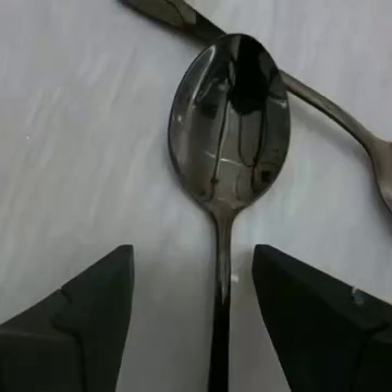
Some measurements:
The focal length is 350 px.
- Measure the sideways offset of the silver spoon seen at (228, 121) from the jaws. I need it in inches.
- right 0.4 inches
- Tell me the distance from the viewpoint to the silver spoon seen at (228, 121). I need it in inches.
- 4.3 inches
